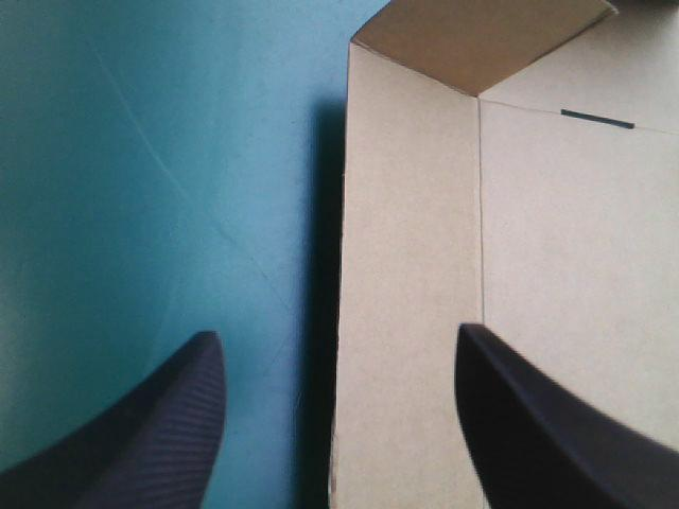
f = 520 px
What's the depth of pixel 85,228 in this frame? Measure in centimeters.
24.0 centimetres from the camera.

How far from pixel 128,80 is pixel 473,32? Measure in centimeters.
Around 17.2 centimetres, point to point.

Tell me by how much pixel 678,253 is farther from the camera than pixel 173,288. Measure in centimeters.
Close to 10.5 centimetres.

